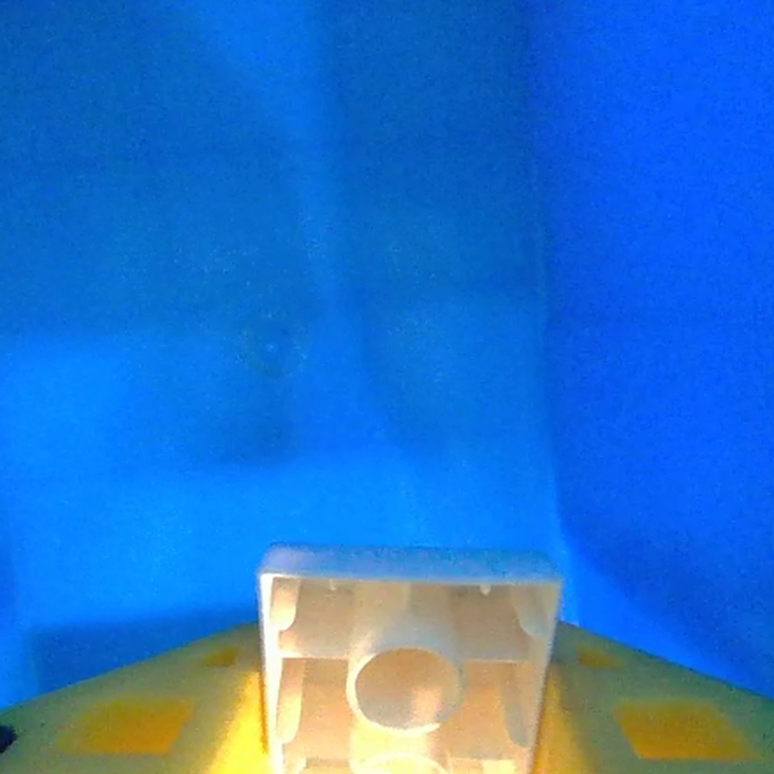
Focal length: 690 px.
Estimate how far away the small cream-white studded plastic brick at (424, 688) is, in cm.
7.5
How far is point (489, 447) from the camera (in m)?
0.159
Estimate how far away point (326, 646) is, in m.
0.072
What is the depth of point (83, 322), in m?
0.147
